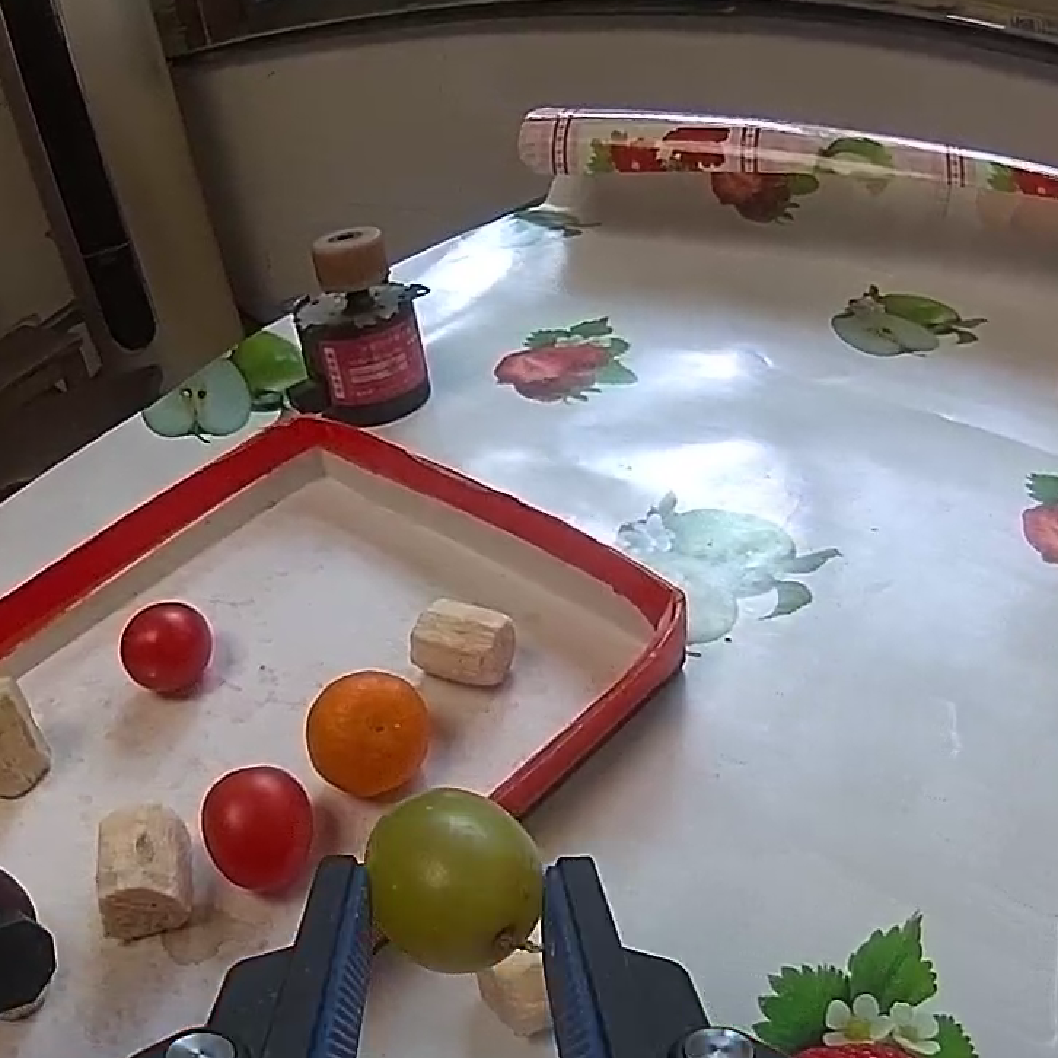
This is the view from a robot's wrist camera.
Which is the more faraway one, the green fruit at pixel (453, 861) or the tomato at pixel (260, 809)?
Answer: tomato
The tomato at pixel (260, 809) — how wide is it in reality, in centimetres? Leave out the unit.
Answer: 3.1
